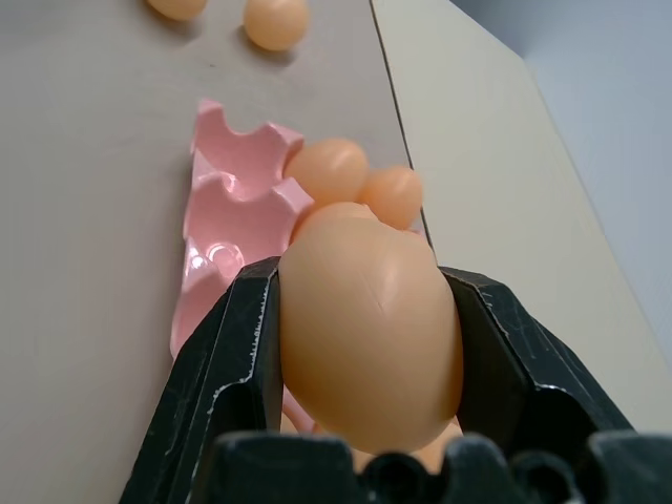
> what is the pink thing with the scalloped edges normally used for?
it's normally used for holding eggs so they don't roll around.
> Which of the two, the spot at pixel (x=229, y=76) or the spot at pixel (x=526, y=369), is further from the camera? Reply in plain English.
The more distant is the spot at pixel (x=229, y=76).
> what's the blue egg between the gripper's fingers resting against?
the egg between the gripper's fingers isn't blue, it's a pale orange.
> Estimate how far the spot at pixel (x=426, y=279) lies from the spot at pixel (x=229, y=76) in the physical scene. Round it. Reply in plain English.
Roughly 22 cm.
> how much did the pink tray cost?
i can't tell what it cost from a photo.
